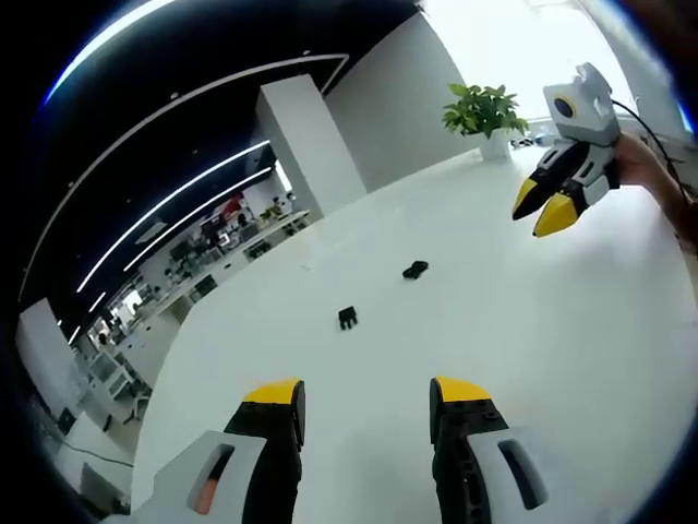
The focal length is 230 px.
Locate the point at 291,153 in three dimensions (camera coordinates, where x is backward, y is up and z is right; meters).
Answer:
(-2.252, 1.363, -0.760)

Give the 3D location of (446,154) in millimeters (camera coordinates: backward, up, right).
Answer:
(-2099, 1284, 910)

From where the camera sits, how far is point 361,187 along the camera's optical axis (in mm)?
2724

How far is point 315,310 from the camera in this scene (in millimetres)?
272

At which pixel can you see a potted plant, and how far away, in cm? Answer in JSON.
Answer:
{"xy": [484, 112], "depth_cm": 65.3}

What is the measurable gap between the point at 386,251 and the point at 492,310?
0.211 meters

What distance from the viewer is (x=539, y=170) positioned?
17.4 cm

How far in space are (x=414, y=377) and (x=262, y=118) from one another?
10.447 ft

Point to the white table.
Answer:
[567, 348]

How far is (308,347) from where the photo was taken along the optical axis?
0.699 ft

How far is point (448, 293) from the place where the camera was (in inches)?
7.76

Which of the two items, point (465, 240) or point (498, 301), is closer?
point (498, 301)

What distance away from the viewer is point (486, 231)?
0.263 metres

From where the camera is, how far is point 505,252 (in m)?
0.205

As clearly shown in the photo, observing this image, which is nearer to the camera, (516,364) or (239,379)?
(516,364)

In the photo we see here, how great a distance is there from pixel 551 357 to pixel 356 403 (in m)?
0.129

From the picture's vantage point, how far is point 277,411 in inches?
2.99

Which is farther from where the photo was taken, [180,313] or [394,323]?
[180,313]

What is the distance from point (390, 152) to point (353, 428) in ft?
9.828
